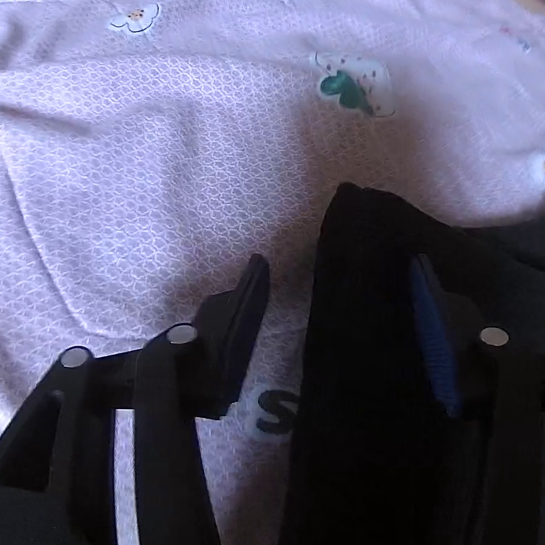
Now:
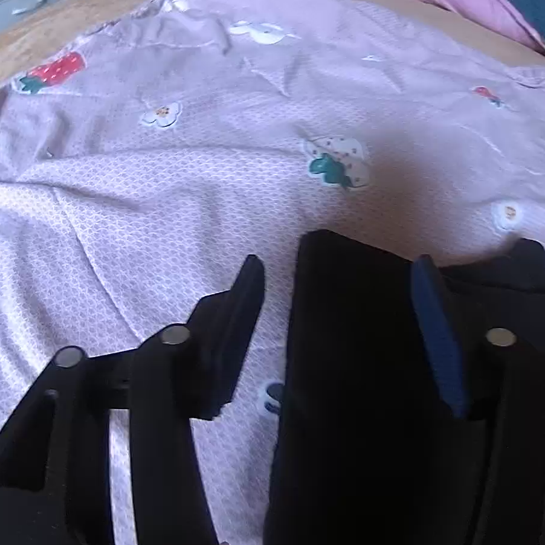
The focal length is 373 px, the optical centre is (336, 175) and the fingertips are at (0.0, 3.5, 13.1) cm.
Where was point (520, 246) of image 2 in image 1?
out of view
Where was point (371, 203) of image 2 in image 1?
[397, 139]
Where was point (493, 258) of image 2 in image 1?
[531, 221]
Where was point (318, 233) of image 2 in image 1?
[340, 193]
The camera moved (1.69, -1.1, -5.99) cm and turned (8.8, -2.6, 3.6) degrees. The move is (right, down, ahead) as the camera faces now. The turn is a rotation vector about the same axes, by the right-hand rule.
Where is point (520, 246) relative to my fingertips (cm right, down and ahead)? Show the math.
Match in image 1: out of view, so can't triangulate
Depth by eye ≈ 24.7 cm
Right of the camera ≈ 13.6 cm
Down from the camera ≈ 5.2 cm
From the fingertips = (right, down, depth) − fingertips = (13.6, 5.2, 24.7) − (0.0, 3.5, 13.1) = (13.6, 1.7, 11.6) cm
Between the fingers? no
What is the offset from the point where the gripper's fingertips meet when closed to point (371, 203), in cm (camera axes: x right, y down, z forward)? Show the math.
Match in image 1: (397, 139)
Lens distortion: small
With the camera's turn undone = (397, 139) rotated by (-8.8, 2.6, -3.6) degrees = (414, 192)
Shift in x = 414 − 371 = 43 px
Pixels from centre = 414 − 336 = 78 px
Depth = (focal length × move right − pixels from centre × move ahead) ÷ shift = (373 × 1.69 − 78 × (-5.99)) ÷ 43 = (630.37 − (-467.22)) ÷ 43 = 1097.59 ÷ 43 = 25.5 cm
Right of the camera = (x − centre x) × depth ÷ focal length = (371 − 336) × 25.5 ÷ 373 = 2.4 cm
Down from the camera = (y − centre y) × depth ÷ focal length = (203 − 175) × 25.5 ÷ 373 = 1.9 cm
From the fingertips = (right, down, depth) − fingertips = (2.4, 1.9, 25.5) − (0.0, 3.5, 13.1) = (2.4, -1.6, 12.4) cm
Between the fingers? no
